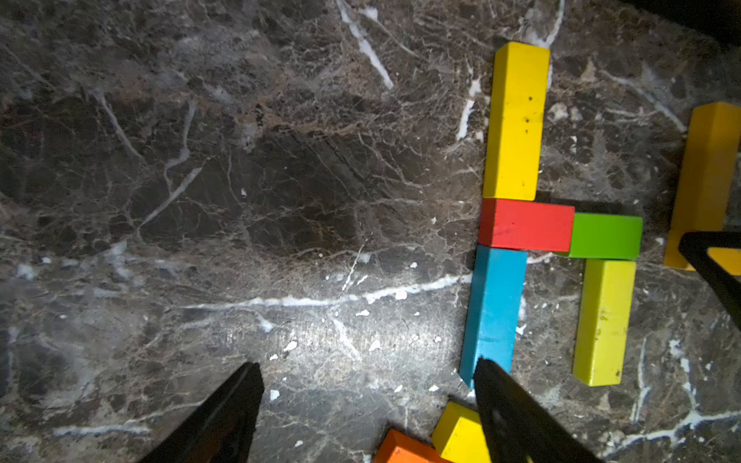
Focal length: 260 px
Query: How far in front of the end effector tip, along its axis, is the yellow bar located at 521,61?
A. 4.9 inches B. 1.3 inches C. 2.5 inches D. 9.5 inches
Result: A
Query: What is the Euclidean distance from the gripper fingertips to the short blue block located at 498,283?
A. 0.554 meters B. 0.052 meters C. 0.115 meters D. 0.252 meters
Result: C
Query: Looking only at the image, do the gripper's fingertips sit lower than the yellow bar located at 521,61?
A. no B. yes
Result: B
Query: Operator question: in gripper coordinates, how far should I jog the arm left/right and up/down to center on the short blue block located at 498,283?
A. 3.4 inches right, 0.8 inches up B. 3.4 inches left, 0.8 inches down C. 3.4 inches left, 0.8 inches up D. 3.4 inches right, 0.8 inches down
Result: D
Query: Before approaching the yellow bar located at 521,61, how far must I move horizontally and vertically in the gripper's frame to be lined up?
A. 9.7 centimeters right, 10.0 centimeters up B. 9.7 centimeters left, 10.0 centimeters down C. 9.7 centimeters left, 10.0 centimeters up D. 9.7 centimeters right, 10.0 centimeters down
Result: A
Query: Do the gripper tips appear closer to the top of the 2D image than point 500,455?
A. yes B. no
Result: A
